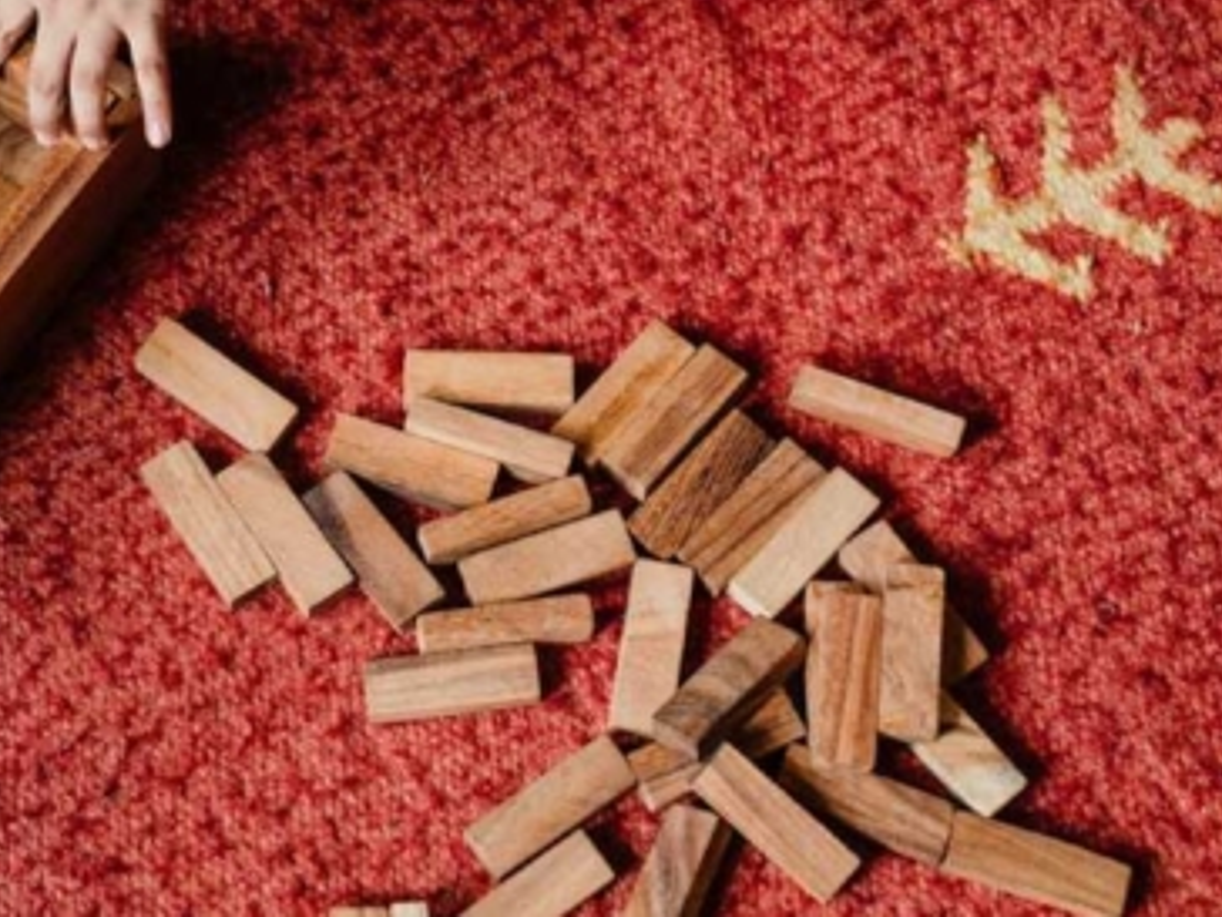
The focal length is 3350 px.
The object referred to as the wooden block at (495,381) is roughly 7cm long.
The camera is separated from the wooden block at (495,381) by 136cm.
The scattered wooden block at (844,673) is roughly 3cm across.
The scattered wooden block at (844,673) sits 129cm from the camera.
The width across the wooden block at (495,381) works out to 2cm.
